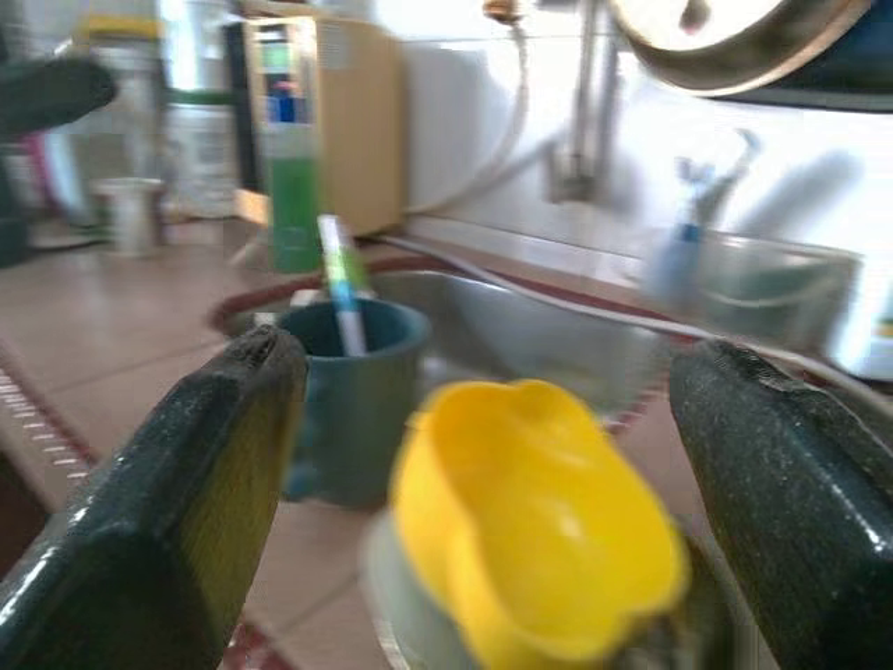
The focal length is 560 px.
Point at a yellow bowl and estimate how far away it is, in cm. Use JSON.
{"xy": [537, 538], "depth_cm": 22.7}
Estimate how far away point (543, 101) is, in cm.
68.8
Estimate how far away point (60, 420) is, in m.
0.371
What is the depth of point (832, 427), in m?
0.066
